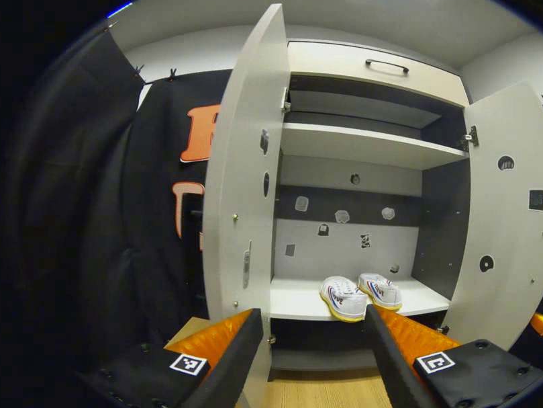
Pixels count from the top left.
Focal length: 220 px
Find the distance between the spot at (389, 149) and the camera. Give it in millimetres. Around 466mm
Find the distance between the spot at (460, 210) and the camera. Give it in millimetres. Around 407mm
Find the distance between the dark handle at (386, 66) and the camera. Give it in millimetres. Around 399mm
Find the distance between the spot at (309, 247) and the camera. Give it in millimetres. Around 707mm
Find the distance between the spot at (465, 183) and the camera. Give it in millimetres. Around 385mm
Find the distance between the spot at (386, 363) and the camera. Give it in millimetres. Around 67mm
